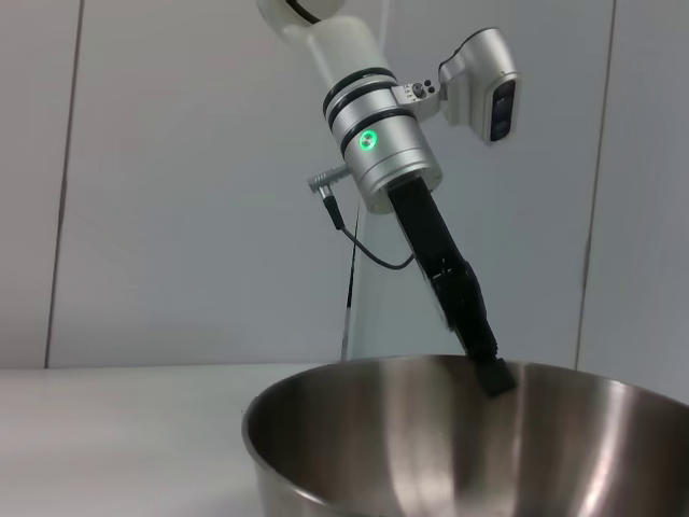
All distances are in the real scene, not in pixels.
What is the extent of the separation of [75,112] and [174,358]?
12.19 inches

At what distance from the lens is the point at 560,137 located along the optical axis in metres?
0.719

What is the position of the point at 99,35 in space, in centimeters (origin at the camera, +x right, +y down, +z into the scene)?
(-28.5, -25.5, 74.4)

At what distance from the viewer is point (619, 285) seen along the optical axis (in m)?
0.654

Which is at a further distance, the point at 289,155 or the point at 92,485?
the point at 289,155

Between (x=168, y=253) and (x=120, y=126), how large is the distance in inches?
6.23

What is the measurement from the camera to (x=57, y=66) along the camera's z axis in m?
0.726

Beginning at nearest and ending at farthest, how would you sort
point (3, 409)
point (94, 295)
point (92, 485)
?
point (92, 485) → point (3, 409) → point (94, 295)

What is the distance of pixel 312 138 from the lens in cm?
89.5

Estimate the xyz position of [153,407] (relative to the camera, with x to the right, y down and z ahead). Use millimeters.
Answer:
(-190, 142, 630)

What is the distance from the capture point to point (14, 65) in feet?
2.309

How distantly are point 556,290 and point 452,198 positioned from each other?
18.7 cm

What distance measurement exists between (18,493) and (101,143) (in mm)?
445

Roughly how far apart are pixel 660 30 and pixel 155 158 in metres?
0.562

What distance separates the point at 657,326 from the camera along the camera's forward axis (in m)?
0.621

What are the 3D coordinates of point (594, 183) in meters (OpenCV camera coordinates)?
(0.253, -0.080, 0.683)

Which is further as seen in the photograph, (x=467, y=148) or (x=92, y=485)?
(x=467, y=148)

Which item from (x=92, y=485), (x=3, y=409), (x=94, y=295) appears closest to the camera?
(x=92, y=485)

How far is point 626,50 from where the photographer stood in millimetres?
664

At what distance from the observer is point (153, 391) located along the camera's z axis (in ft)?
2.254

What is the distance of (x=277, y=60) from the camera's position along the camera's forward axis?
860mm

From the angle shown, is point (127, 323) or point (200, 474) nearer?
point (200, 474)

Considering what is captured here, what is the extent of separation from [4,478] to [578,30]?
67.3 centimetres
